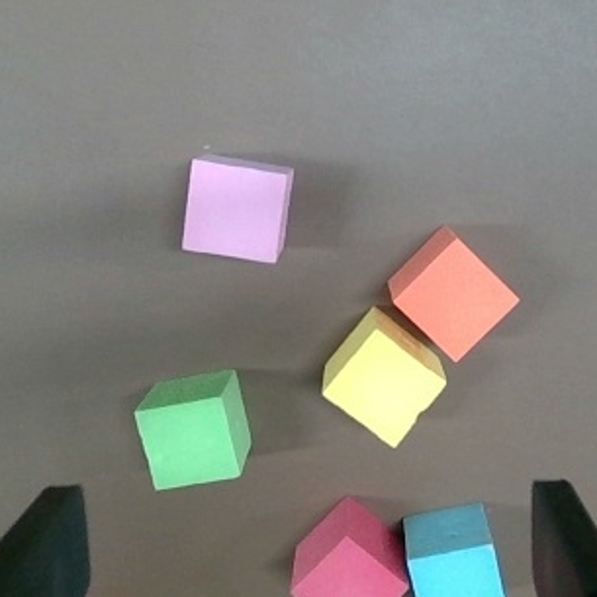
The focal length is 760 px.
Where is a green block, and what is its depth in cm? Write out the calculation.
Pixel: (192, 417)
Edges: (141, 440), (247, 421)
Size in the image = sqrt((247 - 141)^2 + (440 - 421)^2) = 108 px
Actual size: about 7.4 cm
Distance = focal length * actual size / size in the image = 760 * 7.4 / 108 = 52.1 cm
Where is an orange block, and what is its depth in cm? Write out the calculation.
Pixel: (445, 290)
Edges: (412, 256), (487, 331)
Size in the image = sqrt((487 - 412)^2 + (331 - 256)^2) = 106 px
Actual size: about 7.2 cm
Distance = focal length * actual size / size in the image = 760 * 7.2 / 106 = 51.6 cm
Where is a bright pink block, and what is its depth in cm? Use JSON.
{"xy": [349, 576], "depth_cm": 52.3}
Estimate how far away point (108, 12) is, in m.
0.526
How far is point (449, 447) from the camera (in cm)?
57.2
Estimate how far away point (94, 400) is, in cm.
56.6
